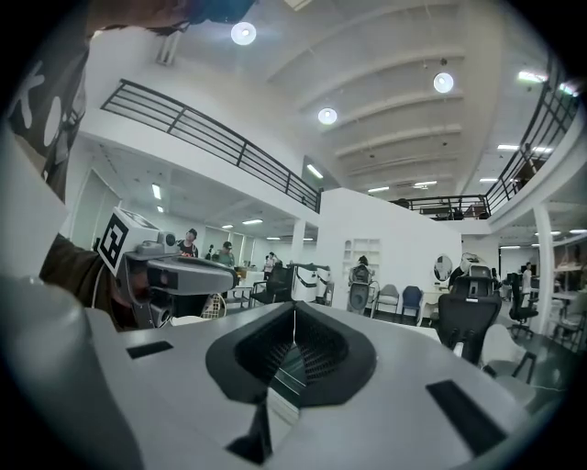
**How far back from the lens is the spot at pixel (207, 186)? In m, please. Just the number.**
2.626

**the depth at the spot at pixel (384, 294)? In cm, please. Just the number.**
266.0

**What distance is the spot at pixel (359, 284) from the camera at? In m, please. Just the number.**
2.031

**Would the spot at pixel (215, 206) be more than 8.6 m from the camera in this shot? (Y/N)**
N

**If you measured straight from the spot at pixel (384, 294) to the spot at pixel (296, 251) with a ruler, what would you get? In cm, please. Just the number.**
246.2

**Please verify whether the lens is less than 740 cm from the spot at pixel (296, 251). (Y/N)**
Y

